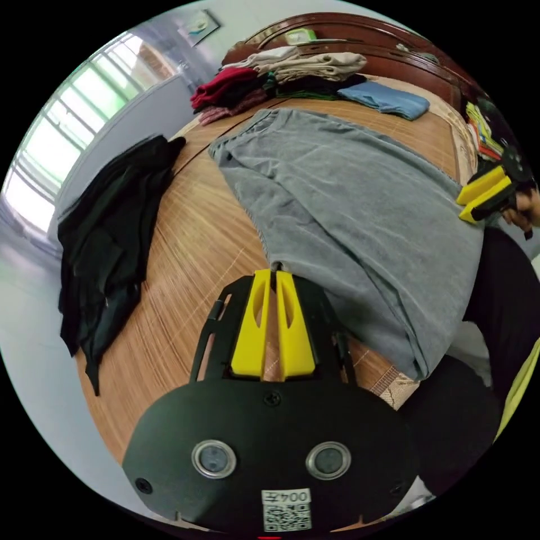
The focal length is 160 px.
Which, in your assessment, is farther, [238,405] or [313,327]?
[313,327]

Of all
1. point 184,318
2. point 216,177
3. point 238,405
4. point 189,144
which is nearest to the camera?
point 238,405

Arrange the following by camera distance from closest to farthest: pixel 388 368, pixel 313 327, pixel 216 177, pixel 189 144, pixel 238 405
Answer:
1. pixel 238 405
2. pixel 313 327
3. pixel 388 368
4. pixel 216 177
5. pixel 189 144

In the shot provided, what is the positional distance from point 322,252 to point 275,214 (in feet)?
0.27

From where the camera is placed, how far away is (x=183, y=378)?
197mm

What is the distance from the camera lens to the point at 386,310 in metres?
0.14

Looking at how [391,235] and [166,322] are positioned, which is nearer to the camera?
[391,235]

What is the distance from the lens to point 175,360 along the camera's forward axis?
0.21 m

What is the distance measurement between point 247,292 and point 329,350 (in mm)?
58

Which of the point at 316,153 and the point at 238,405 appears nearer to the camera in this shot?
the point at 238,405

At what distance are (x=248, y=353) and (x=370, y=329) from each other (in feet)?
0.47

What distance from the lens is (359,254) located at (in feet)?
0.53

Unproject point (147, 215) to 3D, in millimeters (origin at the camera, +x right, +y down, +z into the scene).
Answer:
(-362, -174, 358)

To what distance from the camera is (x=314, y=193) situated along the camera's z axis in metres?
0.20

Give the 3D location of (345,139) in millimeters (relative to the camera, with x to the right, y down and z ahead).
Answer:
(143, -268, 227)

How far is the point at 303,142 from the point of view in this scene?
10.26 inches

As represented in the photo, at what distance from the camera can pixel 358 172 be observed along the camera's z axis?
202 mm

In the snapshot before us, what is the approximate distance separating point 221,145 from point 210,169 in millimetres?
77

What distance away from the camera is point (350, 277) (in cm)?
16.5

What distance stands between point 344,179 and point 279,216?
121 mm

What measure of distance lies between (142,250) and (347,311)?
0.45 metres

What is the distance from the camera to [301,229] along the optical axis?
0.649 ft

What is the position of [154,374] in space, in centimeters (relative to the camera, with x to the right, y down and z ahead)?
(-22.4, 18.7, 21.7)
